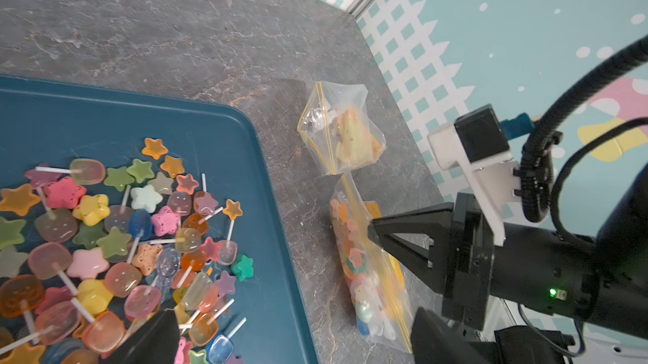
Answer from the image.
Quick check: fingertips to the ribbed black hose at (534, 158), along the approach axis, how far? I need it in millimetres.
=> 98mm
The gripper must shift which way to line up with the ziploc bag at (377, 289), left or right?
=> right
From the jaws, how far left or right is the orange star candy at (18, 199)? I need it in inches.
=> 7.5in to the left
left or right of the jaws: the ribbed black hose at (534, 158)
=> right
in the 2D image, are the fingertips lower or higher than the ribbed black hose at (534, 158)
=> lower
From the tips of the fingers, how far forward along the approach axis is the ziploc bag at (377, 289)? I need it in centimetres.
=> 14.6cm
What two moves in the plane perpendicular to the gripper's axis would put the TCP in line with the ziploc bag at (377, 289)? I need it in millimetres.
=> 93mm to the right, then 149mm down
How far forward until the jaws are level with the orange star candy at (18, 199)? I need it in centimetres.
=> 9.6cm
